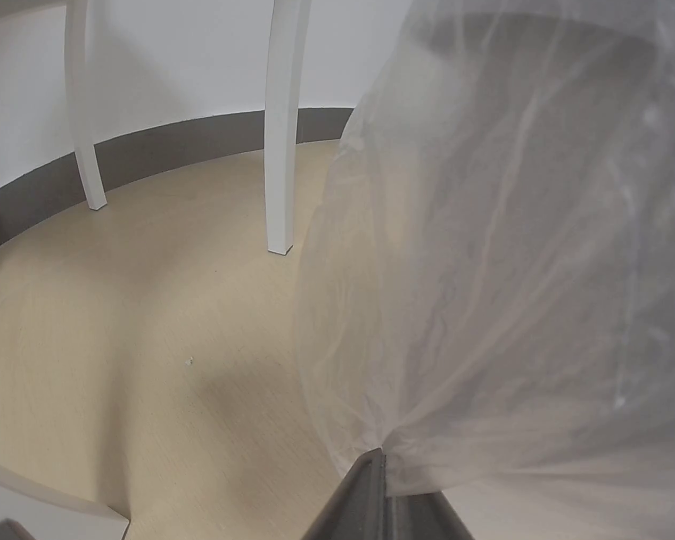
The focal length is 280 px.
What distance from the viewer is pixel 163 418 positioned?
7.23 inches

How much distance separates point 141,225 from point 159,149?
21.9 cm

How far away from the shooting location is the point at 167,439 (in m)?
0.172

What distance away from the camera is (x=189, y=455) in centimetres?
16.6

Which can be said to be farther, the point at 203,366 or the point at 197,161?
the point at 197,161

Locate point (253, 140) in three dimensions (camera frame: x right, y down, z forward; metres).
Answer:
(-0.208, -0.312, 0.645)

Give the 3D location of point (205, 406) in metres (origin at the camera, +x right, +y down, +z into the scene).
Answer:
(-0.110, 0.104, 0.197)

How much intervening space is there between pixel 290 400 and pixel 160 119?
574mm

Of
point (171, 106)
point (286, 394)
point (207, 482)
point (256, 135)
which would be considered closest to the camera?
point (207, 482)

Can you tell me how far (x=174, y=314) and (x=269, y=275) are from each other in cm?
11.2

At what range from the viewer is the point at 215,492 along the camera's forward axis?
5.83 inches

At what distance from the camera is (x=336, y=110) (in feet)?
2.474

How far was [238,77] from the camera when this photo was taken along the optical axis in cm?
53.3

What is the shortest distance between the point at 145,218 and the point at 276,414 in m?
0.374

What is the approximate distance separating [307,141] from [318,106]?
99 millimetres

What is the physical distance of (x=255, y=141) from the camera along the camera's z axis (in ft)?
2.140

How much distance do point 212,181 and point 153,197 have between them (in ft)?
0.364

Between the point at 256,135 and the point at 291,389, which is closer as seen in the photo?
the point at 291,389

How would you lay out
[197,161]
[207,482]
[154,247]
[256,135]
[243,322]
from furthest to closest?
1. [256,135]
2. [197,161]
3. [154,247]
4. [243,322]
5. [207,482]

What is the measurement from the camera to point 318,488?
0.517 feet

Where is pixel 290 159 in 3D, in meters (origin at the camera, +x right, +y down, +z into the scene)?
(-0.052, -0.118, 0.291)

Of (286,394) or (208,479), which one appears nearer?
(208,479)

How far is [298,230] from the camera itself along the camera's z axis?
403 mm
